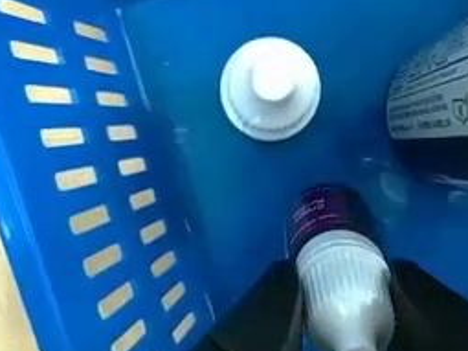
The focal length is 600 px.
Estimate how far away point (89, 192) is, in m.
0.10
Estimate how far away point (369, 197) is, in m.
0.14
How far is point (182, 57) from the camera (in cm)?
13.5
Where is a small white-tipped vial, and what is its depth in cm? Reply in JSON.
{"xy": [270, 83], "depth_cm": 12.6}
